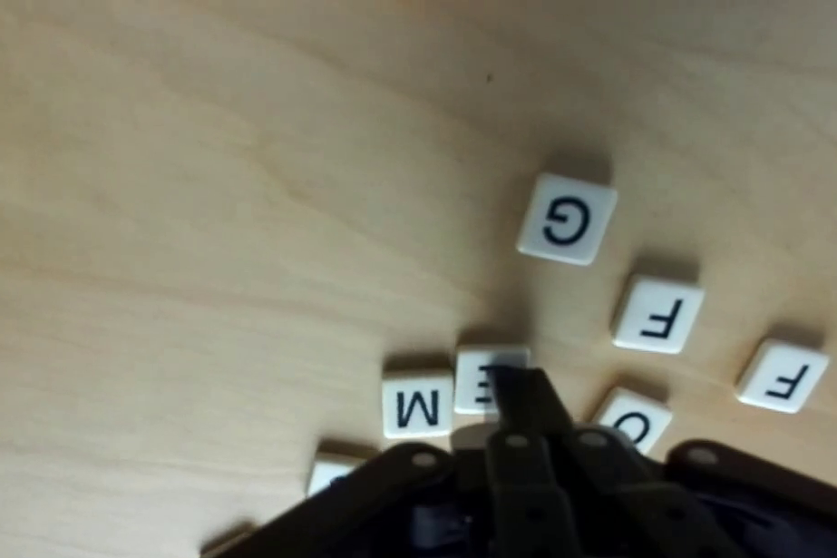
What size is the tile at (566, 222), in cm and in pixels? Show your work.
Actual size: about 1.9 cm
Edge pixels: (557, 261), (577, 180)
Apparent size = sqrt((577 - 557)^2 + (261 - 180)^2) = 83 px
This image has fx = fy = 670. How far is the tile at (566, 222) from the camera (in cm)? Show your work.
Distance from the camera = focal length * actual size / apparent size = 670 * 1.9 / 83 = 15.3 cm
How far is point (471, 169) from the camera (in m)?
0.15
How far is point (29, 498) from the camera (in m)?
0.18
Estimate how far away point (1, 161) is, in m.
0.14
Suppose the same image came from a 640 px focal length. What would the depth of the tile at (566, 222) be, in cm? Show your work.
Distance from the camera = focal length * actual size / apparent size = 640 * 1.9 / 83 = 14.7 cm
